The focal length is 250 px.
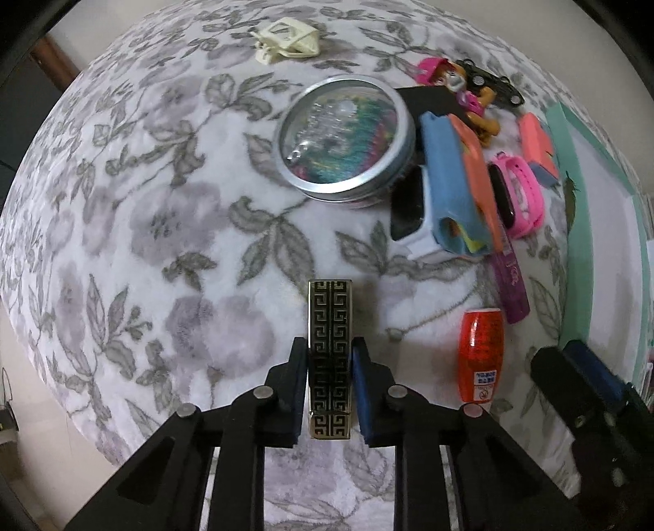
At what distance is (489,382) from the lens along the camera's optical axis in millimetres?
105

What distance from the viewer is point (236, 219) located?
0.433ft

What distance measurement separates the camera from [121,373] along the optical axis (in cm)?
11.9

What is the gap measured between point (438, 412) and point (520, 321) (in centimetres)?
9.8

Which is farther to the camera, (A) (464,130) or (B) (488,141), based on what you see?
(B) (488,141)

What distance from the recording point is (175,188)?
0.440ft

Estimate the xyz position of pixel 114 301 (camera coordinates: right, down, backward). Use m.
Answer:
(-0.143, 0.014, -0.125)

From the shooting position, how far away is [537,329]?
128 mm

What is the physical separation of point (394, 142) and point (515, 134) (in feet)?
0.55

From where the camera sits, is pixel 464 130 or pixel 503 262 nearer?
pixel 464 130

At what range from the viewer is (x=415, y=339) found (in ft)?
0.41

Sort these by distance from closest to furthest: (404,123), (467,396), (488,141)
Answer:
1. (404,123)
2. (467,396)
3. (488,141)

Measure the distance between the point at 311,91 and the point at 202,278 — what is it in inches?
4.58

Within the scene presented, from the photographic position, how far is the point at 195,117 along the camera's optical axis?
0.14 m

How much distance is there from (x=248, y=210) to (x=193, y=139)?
79 millimetres

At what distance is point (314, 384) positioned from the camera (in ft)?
0.36

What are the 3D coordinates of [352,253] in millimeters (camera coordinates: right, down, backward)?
(14, -15, -131)
